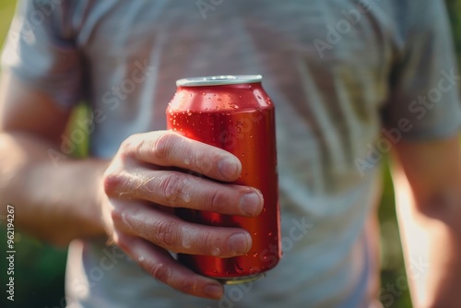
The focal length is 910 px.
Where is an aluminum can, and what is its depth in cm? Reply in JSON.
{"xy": [256, 152], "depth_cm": 54.0}
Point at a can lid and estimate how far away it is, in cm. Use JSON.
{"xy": [218, 80], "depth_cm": 54.3}
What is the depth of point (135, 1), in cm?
64.3
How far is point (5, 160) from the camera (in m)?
0.680
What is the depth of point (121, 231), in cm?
57.1
